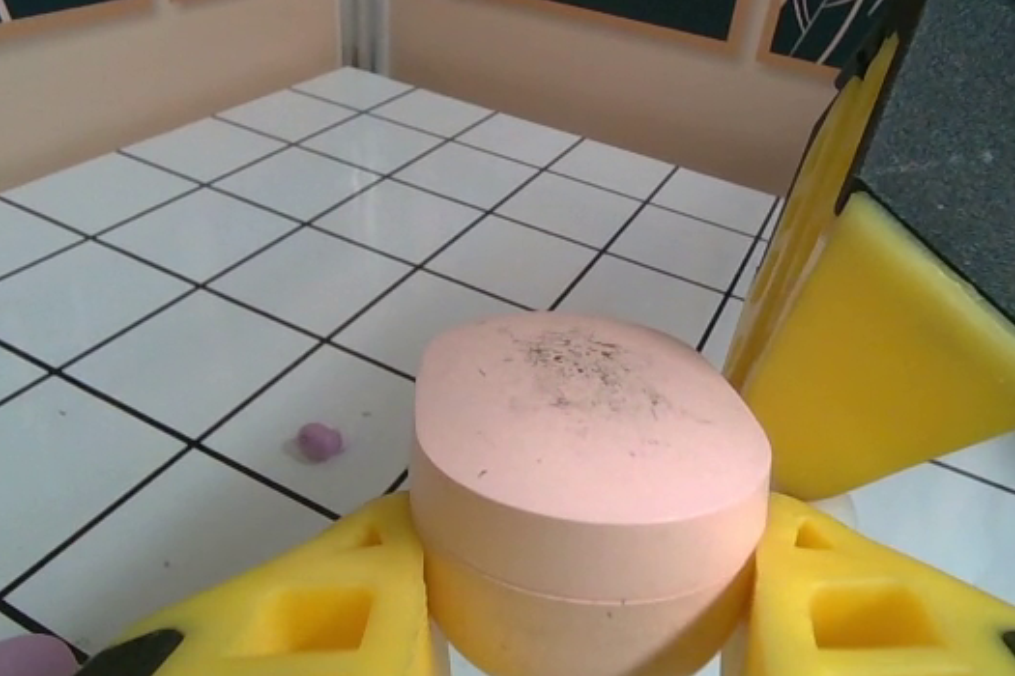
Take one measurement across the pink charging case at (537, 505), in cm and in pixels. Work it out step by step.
Physical size ≈ 3.5 cm
Edge pixels: (410, 497), (765, 522)
Apparent size = √((765 - 410)² + (522 - 497)²) = 356 px
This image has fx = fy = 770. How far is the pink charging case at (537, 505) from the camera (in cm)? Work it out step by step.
Distance from the camera = focal length × physical size / apparent size = 770 × 3.5 / 356 = 7.6 cm
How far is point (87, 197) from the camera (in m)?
0.56
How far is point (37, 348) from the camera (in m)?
0.42
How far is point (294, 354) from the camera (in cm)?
44.6
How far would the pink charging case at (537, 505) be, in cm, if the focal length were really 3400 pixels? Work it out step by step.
Distance from the camera = focal length × physical size / apparent size = 3400 × 3.5 / 356 = 33.4 cm
